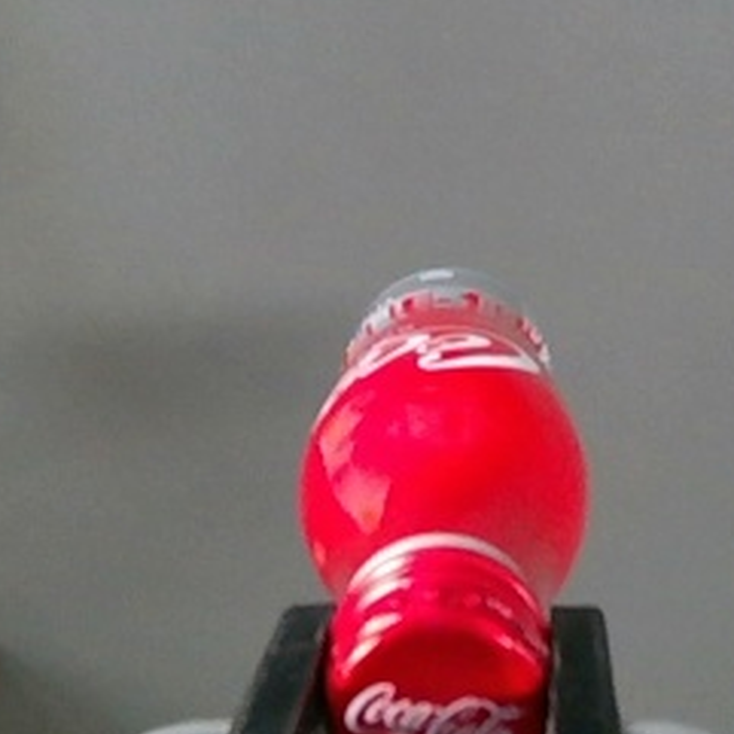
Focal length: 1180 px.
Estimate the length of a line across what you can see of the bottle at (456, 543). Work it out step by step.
Real size ≈ 4.3 cm
Endpoints: (306, 543), (583, 543)
Size in the image = 583 - 306 = 277 px
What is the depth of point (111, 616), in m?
0.640
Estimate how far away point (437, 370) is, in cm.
18.3
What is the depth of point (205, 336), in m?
0.605
